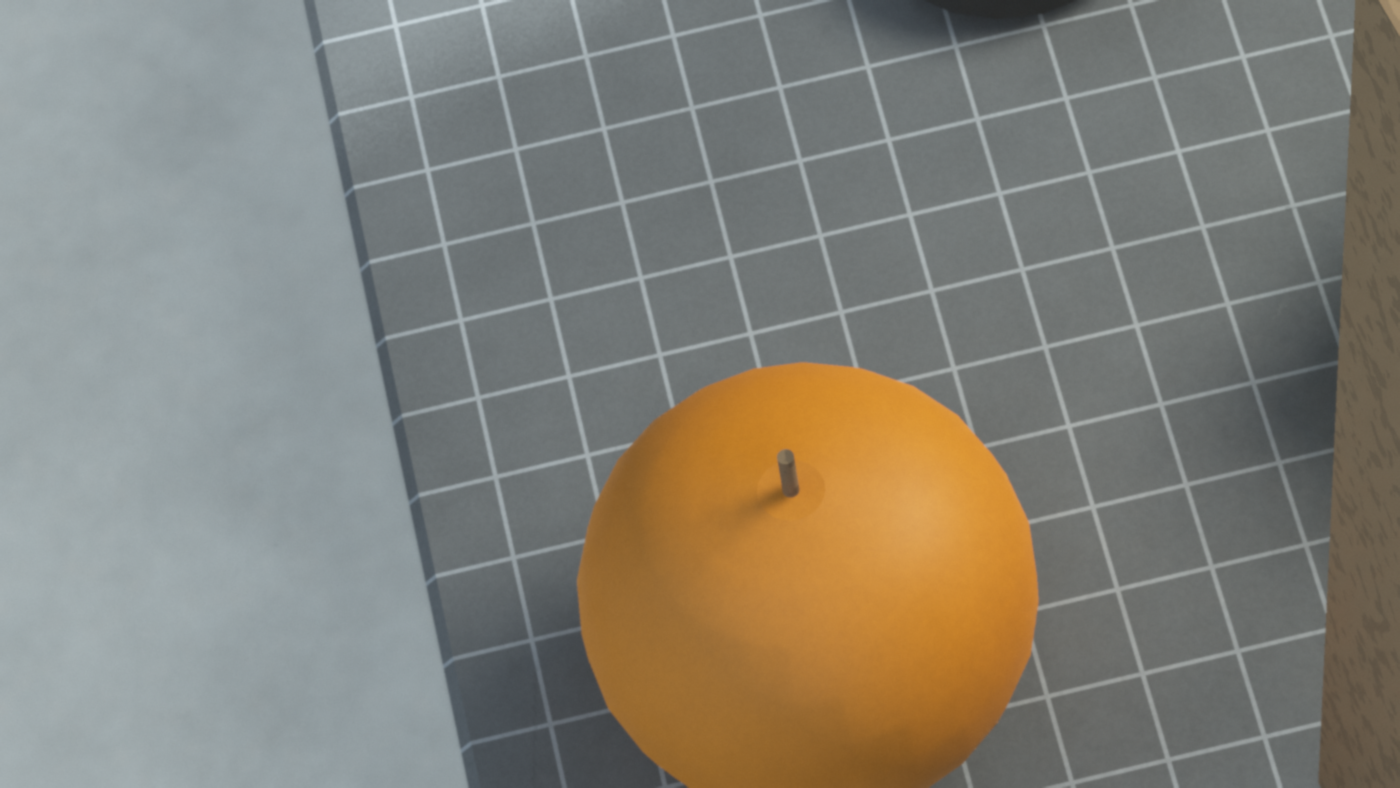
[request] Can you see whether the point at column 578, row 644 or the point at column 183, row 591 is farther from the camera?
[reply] Of the point at column 578, row 644 and the point at column 183, row 591, the camera is farther from the point at column 183, row 591.
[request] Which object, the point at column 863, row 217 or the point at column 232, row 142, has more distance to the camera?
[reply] For the point at column 863, row 217 versus the point at column 232, row 142, the deeper object is the point at column 232, row 142.
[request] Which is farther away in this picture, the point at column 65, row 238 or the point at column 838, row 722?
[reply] Out of the point at column 65, row 238 and the point at column 838, row 722, the one further from the camera is the point at column 65, row 238.
